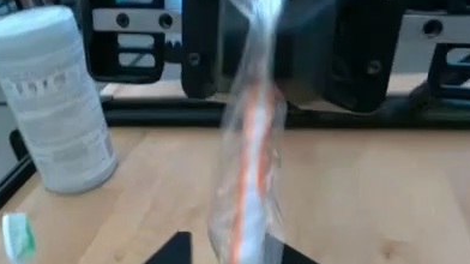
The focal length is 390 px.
[request] In order to align with the toothbrush, should the arm translate left or right? Return JSON.
[reply] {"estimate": "left"}
[request] Robot, how far forward along the approach axis is the toothbrush from your fingertips, in cm? Return JSON.
[reply] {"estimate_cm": 11.6}
